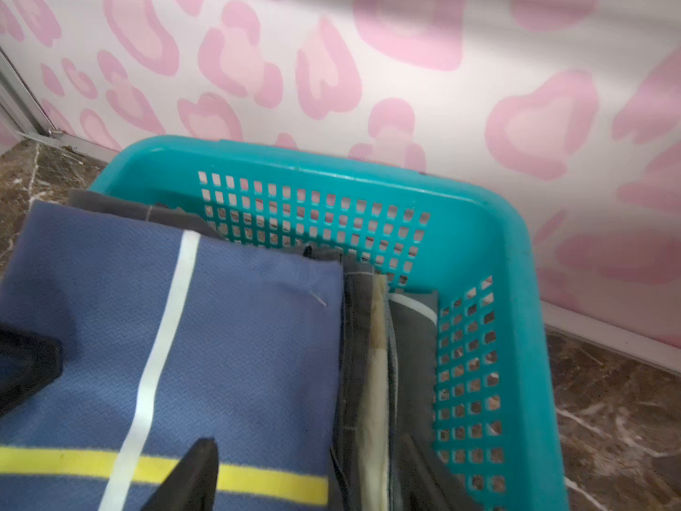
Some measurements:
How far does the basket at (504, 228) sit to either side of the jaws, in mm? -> Right: 113 mm.
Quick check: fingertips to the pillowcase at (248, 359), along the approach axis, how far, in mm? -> 56 mm.
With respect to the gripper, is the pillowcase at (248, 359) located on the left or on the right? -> Left.
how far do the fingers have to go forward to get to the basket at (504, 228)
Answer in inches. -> 4.3 in.
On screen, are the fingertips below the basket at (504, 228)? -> Yes.
